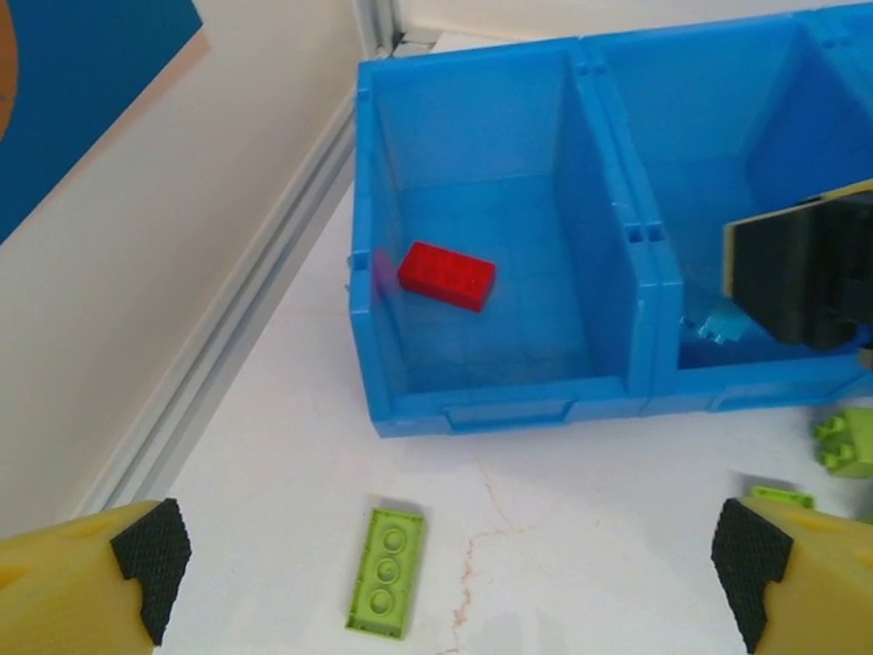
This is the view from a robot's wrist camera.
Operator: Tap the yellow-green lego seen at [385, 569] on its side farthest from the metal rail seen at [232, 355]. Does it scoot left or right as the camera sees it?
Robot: Left
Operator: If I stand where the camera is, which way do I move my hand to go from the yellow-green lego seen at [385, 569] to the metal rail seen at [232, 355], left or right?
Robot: Left
